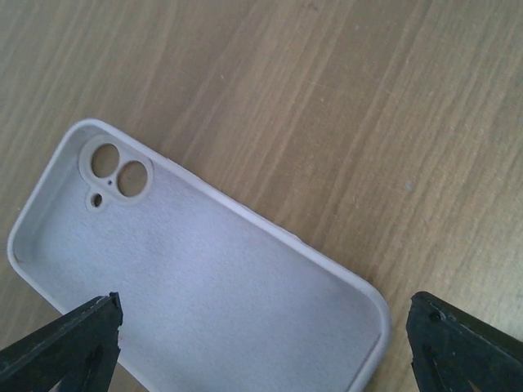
### Give the horizontal offset in the image from the fingertips to the white case seen at (234, 308). A rough figure will do.
1 cm to the left

### how much further does the gripper need to advance to be level with the white case seen at (234, 308)
A rough figure will do.
2 cm

